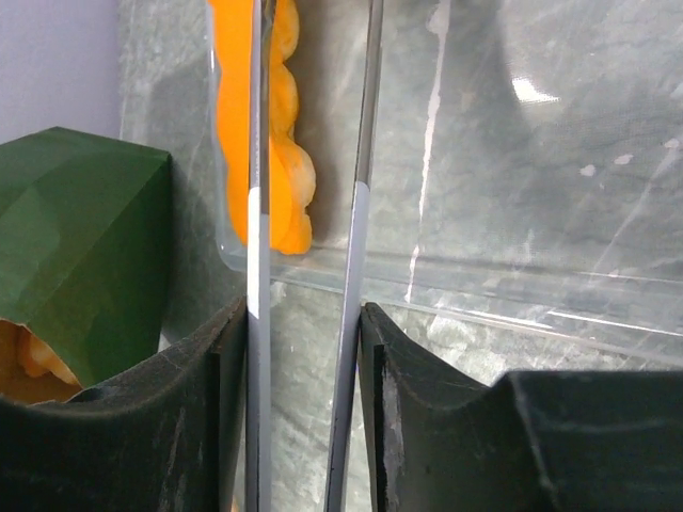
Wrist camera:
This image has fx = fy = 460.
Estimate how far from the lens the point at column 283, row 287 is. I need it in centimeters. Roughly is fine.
Approx. 31 centimeters
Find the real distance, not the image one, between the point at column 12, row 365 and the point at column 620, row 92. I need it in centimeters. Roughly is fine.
Approx. 49 centimeters
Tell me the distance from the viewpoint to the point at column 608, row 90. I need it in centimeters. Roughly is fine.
Approx. 15 centimeters
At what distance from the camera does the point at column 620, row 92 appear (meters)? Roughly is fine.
Approx. 0.15 meters
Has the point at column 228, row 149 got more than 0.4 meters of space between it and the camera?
No
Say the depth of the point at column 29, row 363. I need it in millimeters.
Approx. 410 millimeters
